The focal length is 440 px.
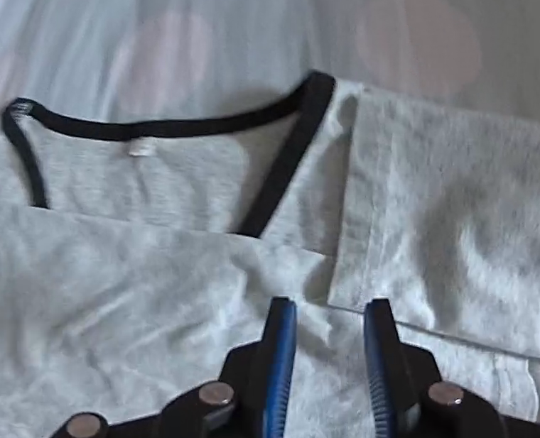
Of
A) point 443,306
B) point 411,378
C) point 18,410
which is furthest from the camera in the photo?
point 18,410

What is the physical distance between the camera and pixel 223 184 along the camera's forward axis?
0.217 m

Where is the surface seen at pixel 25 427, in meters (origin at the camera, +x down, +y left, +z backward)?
(0.121, 0.147, -0.205)

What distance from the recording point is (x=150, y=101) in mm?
238

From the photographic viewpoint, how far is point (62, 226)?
22.9 centimetres

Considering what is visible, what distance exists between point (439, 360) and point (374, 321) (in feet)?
0.309

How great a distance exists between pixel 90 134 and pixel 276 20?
127 mm

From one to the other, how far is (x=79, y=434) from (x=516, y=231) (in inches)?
7.56

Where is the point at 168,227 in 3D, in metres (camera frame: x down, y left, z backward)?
(0.005, 0.052, -0.217)

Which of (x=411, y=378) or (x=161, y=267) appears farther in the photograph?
(x=161, y=267)

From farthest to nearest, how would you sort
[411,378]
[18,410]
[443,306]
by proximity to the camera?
1. [18,410]
2. [443,306]
3. [411,378]

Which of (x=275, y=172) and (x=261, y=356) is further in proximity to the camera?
(x=275, y=172)

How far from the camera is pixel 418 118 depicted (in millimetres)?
203

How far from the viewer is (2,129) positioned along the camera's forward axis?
225 mm

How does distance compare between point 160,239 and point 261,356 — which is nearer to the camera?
point 261,356

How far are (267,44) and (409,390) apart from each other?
0.671 ft

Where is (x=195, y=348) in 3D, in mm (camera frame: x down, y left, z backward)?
(62, 36, -200)

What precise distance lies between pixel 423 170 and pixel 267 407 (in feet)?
0.502

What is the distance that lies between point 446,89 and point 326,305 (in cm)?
12.5

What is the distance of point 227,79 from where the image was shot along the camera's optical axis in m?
0.231

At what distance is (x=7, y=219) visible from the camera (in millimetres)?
237

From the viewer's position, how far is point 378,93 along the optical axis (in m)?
0.211

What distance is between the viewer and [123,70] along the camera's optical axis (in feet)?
0.815
